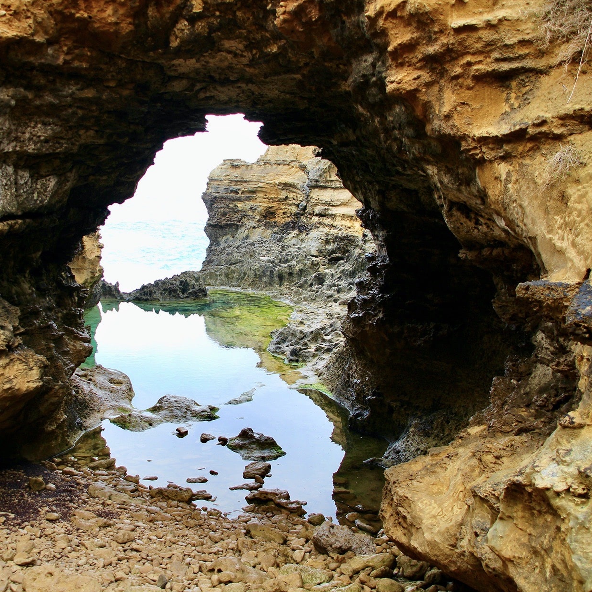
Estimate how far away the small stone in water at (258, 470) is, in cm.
761.7
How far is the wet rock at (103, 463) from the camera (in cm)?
762.5
